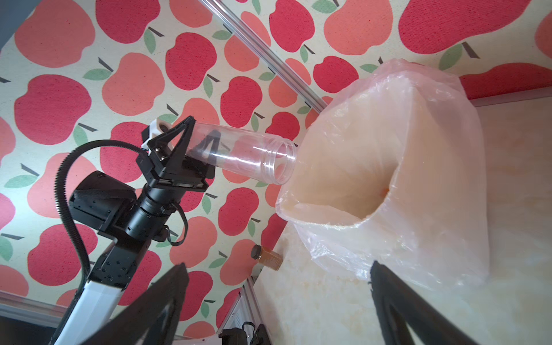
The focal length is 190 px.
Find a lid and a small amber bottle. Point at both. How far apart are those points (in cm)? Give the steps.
Lid: pixel (256, 252), depth ≈ 64.7 cm
Small amber bottle: pixel (271, 259), depth ≈ 66.4 cm
Difference in the image plane ≈ 5.9 cm
Depth difference = 66.4 - 64.7 = 1.7 cm
Distance = √(difference in the image plane² + depth difference²) = √(5.9² + 1.7²) = 6.1 cm
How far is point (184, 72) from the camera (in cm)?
64.9
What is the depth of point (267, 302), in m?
0.632
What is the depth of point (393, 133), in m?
0.314
